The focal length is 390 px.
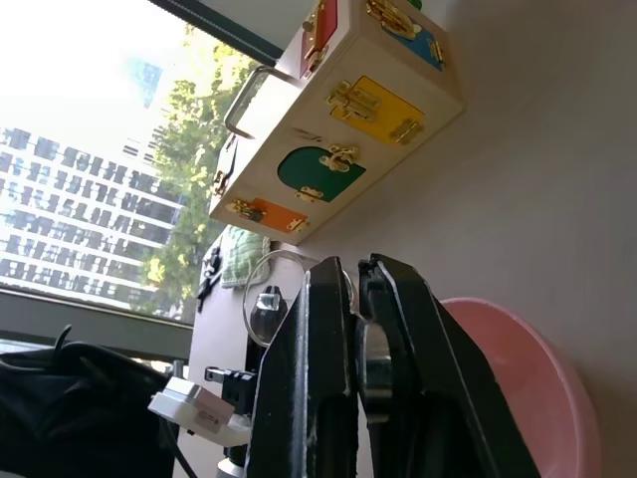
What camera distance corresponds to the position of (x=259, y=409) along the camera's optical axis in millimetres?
61

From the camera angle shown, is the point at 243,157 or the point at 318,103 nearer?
the point at 318,103

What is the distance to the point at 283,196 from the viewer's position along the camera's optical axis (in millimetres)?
433

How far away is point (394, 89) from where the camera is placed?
0.321m

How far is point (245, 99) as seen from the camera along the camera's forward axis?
434 mm

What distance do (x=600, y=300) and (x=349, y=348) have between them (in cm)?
21.9

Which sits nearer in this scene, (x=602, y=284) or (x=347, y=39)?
(x=602, y=284)

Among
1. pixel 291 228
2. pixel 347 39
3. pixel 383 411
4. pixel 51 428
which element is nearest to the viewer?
pixel 383 411

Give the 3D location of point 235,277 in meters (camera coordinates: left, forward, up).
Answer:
(0.137, 0.676, -0.062)

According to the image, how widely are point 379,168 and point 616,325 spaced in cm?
24.0

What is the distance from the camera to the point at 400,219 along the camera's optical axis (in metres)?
0.383

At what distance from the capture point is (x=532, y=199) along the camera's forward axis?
27.4cm

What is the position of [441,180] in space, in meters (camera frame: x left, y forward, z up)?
(-0.112, 0.351, 0.054)

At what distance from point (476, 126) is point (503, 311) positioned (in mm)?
179

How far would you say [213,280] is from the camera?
2.646 ft

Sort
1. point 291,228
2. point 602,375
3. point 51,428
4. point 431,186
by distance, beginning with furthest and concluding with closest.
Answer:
point 51,428 → point 291,228 → point 431,186 → point 602,375

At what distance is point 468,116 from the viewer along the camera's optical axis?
1.128 feet

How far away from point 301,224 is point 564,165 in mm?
289

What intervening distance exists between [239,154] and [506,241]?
0.283 meters

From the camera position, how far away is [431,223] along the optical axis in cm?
34.9

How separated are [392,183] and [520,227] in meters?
0.149

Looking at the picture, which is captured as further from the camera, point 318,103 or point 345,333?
point 318,103

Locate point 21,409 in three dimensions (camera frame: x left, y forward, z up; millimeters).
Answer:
(564, 745, -323)
